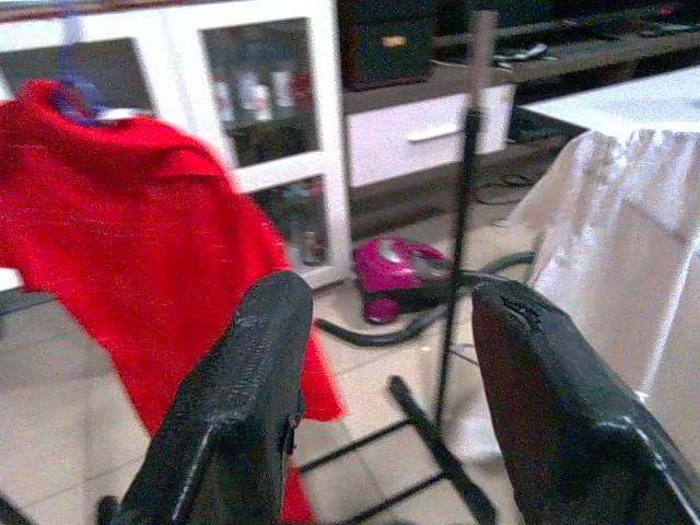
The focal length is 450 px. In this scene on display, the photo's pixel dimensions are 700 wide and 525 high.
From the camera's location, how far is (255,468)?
0.203 feet

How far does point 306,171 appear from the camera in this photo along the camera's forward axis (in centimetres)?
107.7

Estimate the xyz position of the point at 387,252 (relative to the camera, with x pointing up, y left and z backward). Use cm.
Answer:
(3.2, -9.5, -119.5)

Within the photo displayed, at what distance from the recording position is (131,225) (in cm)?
41.4

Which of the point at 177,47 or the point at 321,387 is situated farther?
the point at 177,47

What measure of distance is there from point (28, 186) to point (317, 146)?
711 mm

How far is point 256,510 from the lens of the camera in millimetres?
66

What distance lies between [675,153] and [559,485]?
325mm

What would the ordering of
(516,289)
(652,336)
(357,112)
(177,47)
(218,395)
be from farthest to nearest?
1. (357,112)
2. (177,47)
3. (652,336)
4. (516,289)
5. (218,395)

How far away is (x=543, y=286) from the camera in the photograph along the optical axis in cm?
38.3

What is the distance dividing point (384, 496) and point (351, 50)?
3.181 feet

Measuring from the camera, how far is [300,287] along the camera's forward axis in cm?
9.5

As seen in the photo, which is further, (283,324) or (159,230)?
(159,230)

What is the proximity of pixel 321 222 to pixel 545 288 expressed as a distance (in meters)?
0.865

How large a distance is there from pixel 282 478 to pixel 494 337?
4.6cm

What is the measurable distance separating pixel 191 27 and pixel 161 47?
0.222 ft

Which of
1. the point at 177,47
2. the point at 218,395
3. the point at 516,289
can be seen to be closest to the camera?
the point at 218,395

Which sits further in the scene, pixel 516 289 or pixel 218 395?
pixel 516 289

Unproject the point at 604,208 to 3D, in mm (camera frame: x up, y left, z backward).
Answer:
(42, -191, -336)

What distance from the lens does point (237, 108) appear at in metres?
0.980

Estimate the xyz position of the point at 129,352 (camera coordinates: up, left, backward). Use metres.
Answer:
(-0.109, 0.275, -0.549)

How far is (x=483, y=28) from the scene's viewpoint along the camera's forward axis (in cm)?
51.2

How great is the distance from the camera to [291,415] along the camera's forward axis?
0.078 metres
